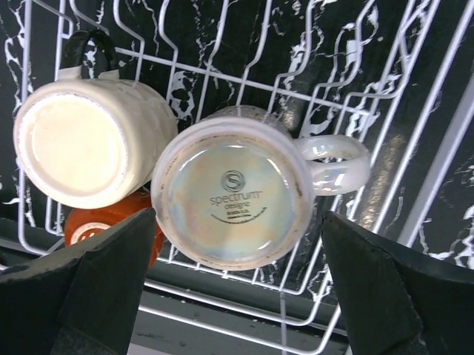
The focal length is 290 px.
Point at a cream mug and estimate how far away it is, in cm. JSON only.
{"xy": [235, 185], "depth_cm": 14.9}
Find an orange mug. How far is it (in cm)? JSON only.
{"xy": [84, 223], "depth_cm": 22.5}
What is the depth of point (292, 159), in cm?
14.1
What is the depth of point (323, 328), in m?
0.327
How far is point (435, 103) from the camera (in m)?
0.255
